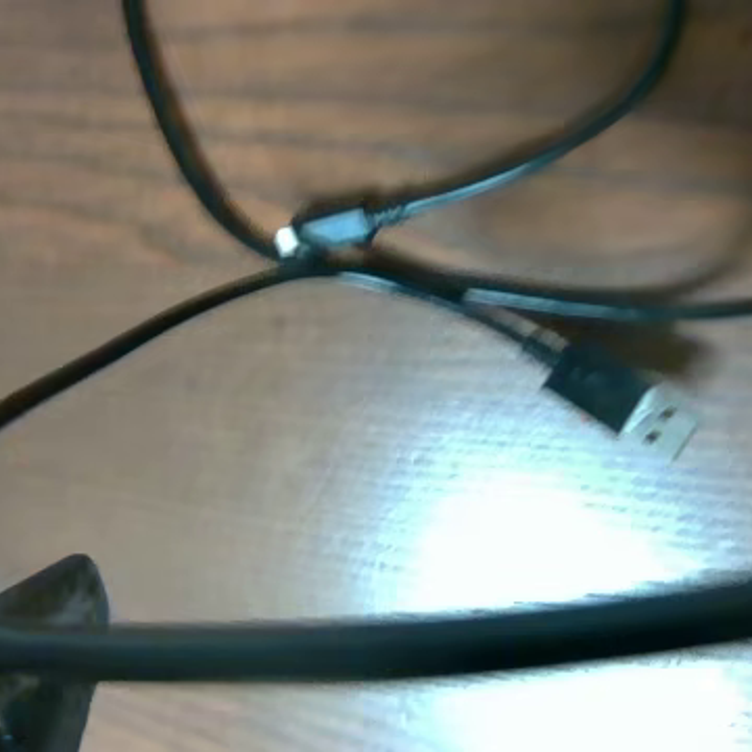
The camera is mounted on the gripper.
[INFO] the USB plug near (640, 410) left or right of hand: right
